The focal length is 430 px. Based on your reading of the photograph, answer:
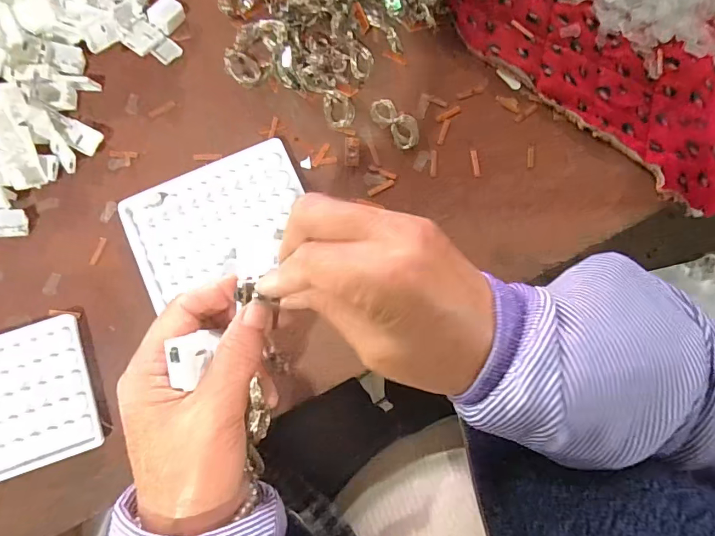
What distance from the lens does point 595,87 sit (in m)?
0.34

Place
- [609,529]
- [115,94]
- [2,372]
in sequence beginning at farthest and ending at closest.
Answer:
[115,94]
[2,372]
[609,529]

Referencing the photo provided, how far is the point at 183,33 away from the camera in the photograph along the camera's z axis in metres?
0.37

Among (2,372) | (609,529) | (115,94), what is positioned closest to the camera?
(609,529)

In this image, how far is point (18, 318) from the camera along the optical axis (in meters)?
0.33

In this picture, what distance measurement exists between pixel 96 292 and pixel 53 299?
0.03m

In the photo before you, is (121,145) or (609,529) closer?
(609,529)

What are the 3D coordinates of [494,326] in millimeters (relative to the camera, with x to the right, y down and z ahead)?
(63, 27, 195)

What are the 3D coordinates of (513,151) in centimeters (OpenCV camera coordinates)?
(12.6, -9.3, 34.2)

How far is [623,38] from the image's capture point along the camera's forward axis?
35.1cm

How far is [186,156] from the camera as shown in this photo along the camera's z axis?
34.7cm

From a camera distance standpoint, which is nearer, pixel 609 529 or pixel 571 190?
pixel 609 529

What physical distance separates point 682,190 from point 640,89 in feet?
0.29

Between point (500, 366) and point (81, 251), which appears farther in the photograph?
point (81, 251)

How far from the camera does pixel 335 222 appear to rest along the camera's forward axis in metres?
0.20

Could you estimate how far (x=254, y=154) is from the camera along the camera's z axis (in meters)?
0.34

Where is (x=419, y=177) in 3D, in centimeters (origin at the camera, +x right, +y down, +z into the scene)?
(5.0, -7.2, 34.0)

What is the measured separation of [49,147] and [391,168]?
264 mm

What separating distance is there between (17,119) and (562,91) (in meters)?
0.41

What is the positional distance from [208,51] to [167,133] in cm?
7.6

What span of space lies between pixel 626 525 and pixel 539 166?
249 millimetres

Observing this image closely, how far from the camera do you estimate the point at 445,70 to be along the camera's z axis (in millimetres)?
352

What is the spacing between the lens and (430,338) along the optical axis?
189 millimetres
